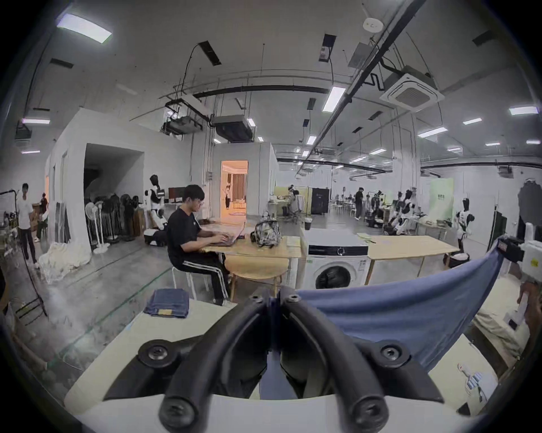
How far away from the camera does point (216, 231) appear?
5.583 feet

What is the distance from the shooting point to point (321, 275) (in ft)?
4.479

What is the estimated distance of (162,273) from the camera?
1.942 m

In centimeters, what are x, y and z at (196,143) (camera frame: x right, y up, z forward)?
(-284.7, 278.5, 527.3)

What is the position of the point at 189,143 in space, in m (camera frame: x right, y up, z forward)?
(-3.145, 2.833, 5.256)

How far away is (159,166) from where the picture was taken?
13.525ft

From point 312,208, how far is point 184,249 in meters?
6.755

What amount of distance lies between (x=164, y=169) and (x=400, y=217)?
718.6 cm

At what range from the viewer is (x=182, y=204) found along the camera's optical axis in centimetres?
144.9

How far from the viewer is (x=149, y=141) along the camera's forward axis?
3503 mm

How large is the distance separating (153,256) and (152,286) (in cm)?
108.3

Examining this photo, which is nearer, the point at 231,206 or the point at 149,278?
the point at 149,278

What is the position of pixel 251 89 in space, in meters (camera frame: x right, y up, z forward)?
(-0.446, 2.952, 2.954)

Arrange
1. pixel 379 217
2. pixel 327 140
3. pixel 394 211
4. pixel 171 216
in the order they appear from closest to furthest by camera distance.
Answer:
pixel 171 216 < pixel 394 211 < pixel 379 217 < pixel 327 140

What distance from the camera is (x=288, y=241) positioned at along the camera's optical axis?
1.687 m

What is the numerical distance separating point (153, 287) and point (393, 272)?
4.053 m

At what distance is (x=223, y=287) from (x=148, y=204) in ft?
8.842

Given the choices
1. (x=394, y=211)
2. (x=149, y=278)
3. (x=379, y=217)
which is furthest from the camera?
(x=379, y=217)

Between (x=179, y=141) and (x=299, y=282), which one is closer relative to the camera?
(x=299, y=282)

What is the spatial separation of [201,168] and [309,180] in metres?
5.118

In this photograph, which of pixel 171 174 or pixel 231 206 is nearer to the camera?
pixel 171 174

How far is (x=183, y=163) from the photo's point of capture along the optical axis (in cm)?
524.7

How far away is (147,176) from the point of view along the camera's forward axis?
366.0cm
